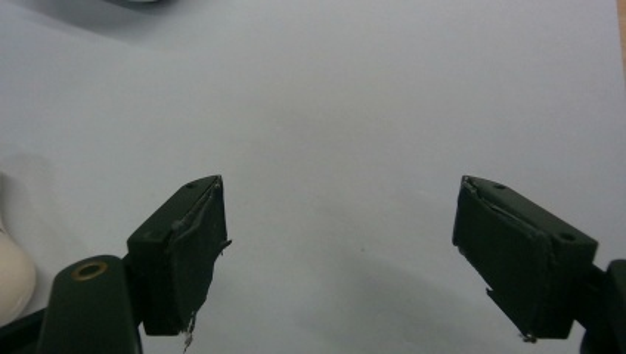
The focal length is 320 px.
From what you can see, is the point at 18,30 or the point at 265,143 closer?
the point at 265,143

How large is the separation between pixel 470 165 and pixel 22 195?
22.9 centimetres

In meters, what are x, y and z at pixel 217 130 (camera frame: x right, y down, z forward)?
(-0.053, -0.026, 0.181)

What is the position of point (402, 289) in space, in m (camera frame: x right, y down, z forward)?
(0.040, 0.050, 0.142)

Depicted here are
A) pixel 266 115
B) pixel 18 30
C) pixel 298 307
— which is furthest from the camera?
pixel 18 30

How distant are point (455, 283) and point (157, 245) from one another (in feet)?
0.427

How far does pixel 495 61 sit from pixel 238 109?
0.181 meters

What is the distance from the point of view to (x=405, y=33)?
23.5cm

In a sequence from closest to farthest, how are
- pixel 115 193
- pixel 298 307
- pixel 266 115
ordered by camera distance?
pixel 298 307, pixel 115 193, pixel 266 115

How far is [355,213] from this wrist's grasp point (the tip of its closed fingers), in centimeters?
5.0

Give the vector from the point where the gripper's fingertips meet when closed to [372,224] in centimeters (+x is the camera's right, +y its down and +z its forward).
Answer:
(2.1, 1.7, 4.5)

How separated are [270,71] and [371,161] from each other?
0.089 m

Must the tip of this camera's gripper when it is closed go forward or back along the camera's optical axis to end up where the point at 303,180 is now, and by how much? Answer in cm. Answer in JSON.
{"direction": "forward", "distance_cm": 5.5}

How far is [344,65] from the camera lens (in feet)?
0.702

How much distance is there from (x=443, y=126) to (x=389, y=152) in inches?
1.64

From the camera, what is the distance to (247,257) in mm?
145

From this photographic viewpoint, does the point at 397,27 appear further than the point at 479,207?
Yes

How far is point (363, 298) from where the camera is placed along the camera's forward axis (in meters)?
0.139

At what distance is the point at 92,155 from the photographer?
0.548 ft

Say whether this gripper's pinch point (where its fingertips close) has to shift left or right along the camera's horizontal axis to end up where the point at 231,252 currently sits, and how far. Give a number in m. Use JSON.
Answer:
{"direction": "left", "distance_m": 0.046}

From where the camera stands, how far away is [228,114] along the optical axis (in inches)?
7.35

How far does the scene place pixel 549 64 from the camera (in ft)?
0.747

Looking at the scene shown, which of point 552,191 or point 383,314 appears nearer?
point 383,314

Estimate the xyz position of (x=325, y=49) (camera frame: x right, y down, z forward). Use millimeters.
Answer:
(9, -88, 221)

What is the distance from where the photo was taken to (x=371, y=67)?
0.703 ft

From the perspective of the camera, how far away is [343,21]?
0.238 meters

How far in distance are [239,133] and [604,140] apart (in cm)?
21.9
